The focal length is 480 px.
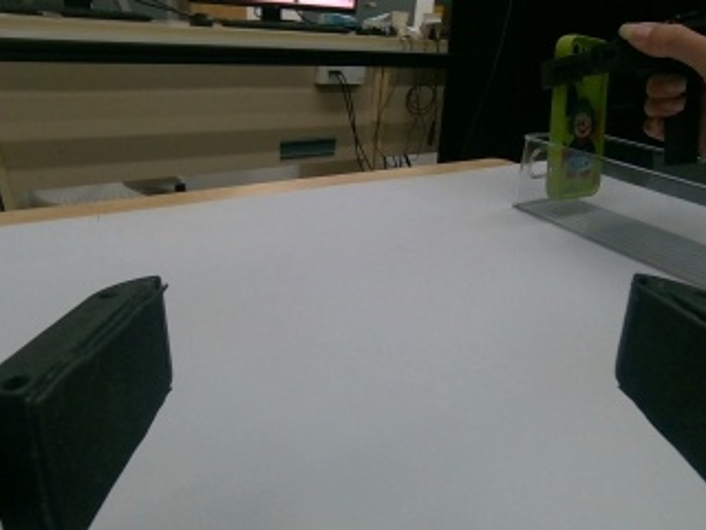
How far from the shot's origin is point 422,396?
0.236 m

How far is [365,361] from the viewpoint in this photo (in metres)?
0.257

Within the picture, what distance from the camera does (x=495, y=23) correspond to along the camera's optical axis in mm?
1351

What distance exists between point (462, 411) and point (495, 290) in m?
0.130

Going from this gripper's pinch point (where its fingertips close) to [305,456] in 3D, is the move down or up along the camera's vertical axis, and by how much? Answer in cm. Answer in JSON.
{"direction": "down", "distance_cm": 7.2}

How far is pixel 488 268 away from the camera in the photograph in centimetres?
37.1

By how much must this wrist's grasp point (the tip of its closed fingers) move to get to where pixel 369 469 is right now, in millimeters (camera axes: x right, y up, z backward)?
(0, -76, -81)

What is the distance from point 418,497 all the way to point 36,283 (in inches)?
10.56

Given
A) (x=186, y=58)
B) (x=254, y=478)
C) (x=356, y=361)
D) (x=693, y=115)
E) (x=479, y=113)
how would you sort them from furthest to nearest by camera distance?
1. (x=479, y=113)
2. (x=186, y=58)
3. (x=693, y=115)
4. (x=356, y=361)
5. (x=254, y=478)

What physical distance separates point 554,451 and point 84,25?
1.403 m

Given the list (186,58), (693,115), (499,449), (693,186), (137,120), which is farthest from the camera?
(137,120)

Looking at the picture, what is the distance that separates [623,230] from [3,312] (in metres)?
0.460

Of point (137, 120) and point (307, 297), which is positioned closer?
point (307, 297)

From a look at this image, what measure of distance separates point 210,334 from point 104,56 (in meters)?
0.936

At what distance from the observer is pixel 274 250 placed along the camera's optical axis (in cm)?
37.1

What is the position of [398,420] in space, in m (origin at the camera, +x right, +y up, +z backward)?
(0.021, -0.072, -0.220)

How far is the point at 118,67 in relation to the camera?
125.0 centimetres

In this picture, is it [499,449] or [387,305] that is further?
[387,305]

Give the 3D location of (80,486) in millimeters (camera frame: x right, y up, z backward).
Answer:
(-37, -30, -63)

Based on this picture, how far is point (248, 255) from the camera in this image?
1.180 ft

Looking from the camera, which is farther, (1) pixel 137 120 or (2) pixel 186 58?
(1) pixel 137 120

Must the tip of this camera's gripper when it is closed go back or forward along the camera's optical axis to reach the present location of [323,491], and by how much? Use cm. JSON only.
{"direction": "forward", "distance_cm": 7.0}

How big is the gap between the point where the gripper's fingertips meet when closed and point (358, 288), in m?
0.215

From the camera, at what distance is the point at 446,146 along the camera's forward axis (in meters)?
1.601

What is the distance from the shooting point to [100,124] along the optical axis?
4.236 feet

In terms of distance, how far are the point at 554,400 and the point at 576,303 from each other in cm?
11.1

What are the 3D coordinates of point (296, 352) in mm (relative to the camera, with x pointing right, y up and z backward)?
(-31, -48, -260)
